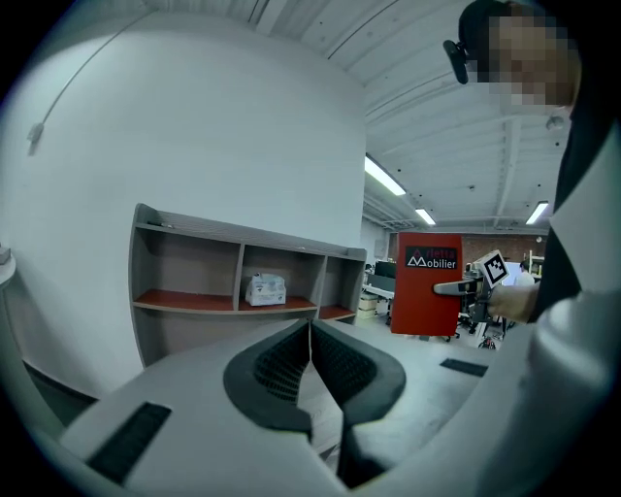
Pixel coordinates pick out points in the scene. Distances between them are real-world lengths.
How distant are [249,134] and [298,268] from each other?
609 millimetres

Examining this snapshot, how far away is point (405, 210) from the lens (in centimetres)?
395.3

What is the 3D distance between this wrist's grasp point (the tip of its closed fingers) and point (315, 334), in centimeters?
1.5

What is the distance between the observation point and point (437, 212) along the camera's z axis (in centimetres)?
340.8

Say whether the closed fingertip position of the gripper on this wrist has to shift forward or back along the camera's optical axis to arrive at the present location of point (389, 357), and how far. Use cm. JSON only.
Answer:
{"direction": "back", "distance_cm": 5.5}

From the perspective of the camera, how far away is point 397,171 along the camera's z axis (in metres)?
2.270

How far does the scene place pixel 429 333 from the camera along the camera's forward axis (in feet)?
0.896

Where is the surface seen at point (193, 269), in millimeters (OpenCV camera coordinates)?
(-398, 68, 422)

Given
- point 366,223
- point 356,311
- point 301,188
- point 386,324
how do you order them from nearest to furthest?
point 301,188, point 356,311, point 386,324, point 366,223

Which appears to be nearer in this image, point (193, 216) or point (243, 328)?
point (193, 216)

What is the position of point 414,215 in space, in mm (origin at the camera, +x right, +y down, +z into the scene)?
(3433, -1107, 4171)

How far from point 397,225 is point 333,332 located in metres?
5.940

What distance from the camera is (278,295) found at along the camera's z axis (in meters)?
0.511

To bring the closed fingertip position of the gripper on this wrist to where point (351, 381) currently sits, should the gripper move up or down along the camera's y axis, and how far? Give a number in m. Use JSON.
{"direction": "down", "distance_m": 0.021}

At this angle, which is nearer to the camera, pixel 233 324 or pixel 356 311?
pixel 233 324

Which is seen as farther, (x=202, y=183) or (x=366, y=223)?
(x=366, y=223)

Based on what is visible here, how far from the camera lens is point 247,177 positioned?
1.643ft

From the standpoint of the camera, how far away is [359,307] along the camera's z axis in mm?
3296

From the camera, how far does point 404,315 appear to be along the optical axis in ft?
1.016

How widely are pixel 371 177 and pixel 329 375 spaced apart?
331.5 centimetres

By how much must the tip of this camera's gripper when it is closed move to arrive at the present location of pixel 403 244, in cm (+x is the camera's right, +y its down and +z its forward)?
(22.3, -6.7, 22.0)

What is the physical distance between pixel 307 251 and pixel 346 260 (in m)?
0.356

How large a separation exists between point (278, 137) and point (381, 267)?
2.906 meters

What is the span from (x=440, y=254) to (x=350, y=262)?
494 mm

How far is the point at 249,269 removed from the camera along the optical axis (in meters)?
0.537

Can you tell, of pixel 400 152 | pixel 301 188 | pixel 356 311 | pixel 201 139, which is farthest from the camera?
pixel 400 152

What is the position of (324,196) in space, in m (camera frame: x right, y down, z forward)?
(0.071, -0.265, 0.706)
